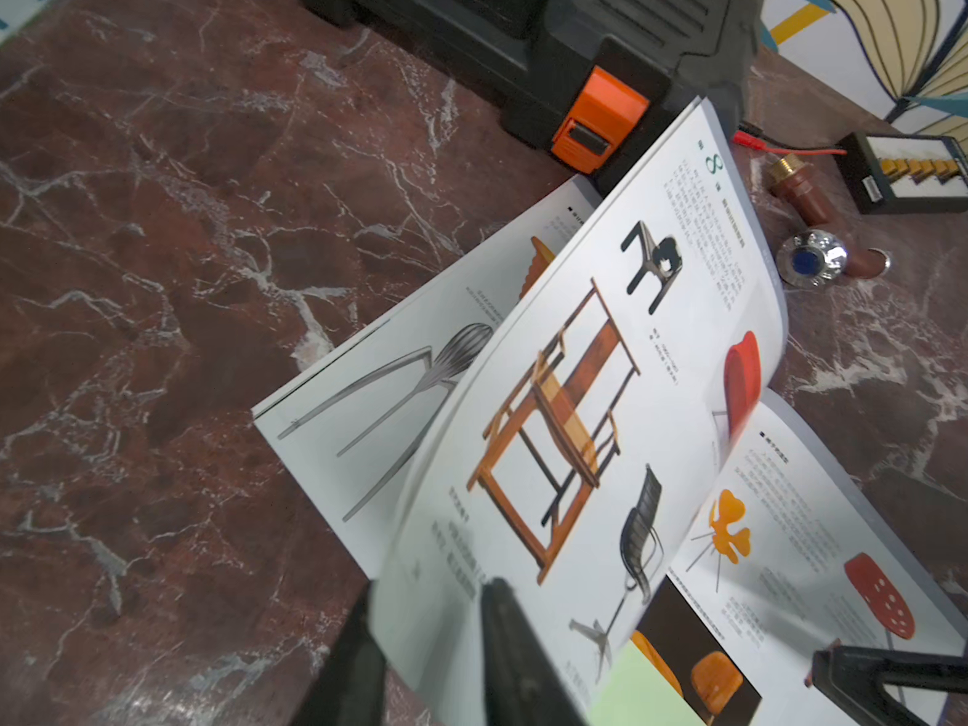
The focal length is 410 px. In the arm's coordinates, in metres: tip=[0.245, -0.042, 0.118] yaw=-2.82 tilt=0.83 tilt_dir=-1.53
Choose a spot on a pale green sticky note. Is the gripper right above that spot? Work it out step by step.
Pale green sticky note: at (640, 702)
Going straight down, the gripper lands at: (365, 548)
Error right in the picture ~ 0.137 m
Error up in the picture ~ -0.069 m
Picture right, in the arm's axes = (cos(yaw), sin(yaw)) = (cos(-2.82), sin(-2.82)) = (-0.949, -0.316)
Picture up, in the arm's axes = (-sin(yaw), cos(yaw)) = (0.316, -0.949)
Move = error right * picture right + error up * picture up = 0.137 * (-0.949, -0.316) + (-0.069) * (0.316, -0.949) = (-0.152, 0.022) m
New position = tip + move = (0.245, -0.042) + (-0.152, 0.022) = (0.093, -0.020) m
Length of the move = sqrt((-0.152)**2 + 0.022**2) = 0.154 m
Lined up (within 0.02 m)? 0.154 >= 0.02, so no
